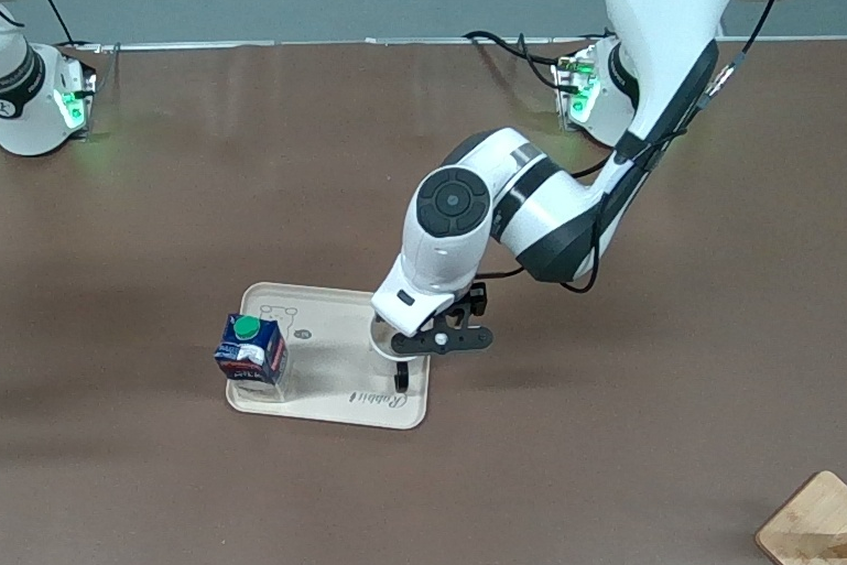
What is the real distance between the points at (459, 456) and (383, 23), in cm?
184.6
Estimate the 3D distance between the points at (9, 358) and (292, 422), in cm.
46.6
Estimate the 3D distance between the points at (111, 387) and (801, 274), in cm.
112.2
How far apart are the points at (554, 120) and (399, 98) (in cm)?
27.9
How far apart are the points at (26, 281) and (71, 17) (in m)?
1.669
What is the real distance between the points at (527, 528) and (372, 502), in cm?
22.3
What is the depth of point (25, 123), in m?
1.218
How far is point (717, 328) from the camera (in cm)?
114.4
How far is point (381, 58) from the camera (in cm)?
133.3
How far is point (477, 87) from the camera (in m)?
1.316
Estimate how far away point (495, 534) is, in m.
1.039
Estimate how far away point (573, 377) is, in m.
1.115
